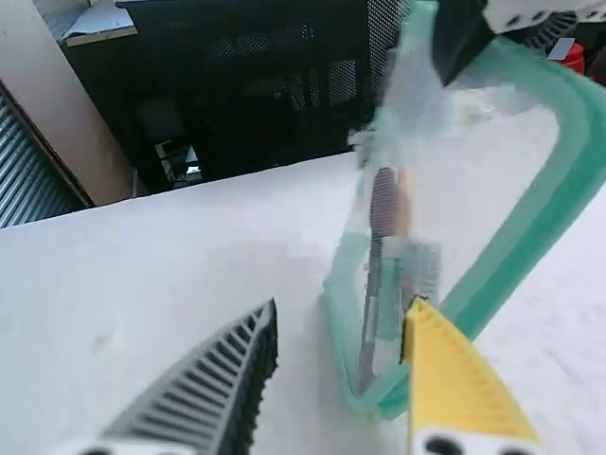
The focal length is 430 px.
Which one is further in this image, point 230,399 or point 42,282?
point 42,282

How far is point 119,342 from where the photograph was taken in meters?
0.348

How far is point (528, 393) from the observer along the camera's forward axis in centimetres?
26.0

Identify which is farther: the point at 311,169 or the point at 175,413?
the point at 311,169

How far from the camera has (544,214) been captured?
5.01 inches

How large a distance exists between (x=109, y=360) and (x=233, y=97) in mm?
398

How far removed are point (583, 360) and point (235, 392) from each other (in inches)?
10.40

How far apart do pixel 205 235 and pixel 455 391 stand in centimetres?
37.1

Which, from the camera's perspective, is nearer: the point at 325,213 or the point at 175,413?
the point at 175,413

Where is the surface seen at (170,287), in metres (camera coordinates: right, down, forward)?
(-0.120, 0.052, 0.388)

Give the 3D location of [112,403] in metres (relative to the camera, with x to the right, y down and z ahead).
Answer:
(-0.136, 0.123, 0.306)

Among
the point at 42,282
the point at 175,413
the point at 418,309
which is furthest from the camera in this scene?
the point at 42,282

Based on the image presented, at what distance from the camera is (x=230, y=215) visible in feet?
1.500

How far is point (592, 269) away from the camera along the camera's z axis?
321 mm

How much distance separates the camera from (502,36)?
163 millimetres

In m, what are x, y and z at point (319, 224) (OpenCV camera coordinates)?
(0.016, -0.006, 0.420)

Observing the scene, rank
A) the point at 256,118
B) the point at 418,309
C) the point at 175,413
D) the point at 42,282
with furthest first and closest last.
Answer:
1. the point at 256,118
2. the point at 42,282
3. the point at 418,309
4. the point at 175,413

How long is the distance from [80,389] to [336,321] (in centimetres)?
19.7

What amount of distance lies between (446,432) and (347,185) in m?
0.392

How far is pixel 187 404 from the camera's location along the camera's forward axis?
88 mm

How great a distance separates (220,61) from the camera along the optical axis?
1.849ft

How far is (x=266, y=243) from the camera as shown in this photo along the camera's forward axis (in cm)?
41.3

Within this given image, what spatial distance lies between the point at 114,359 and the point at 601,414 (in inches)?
13.07
